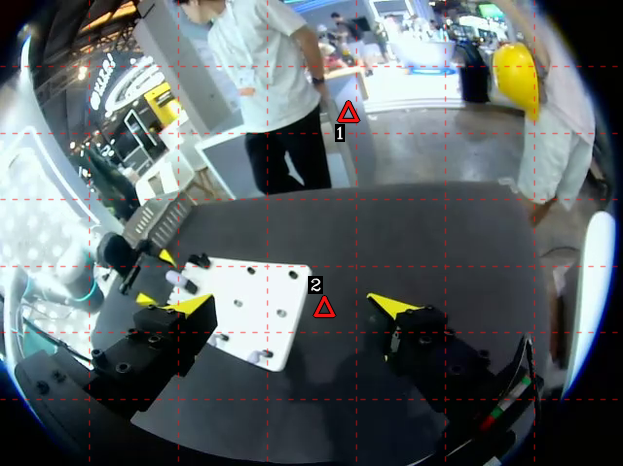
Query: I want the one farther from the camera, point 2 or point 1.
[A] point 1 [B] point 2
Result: A
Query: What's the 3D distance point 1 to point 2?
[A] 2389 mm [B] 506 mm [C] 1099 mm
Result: C
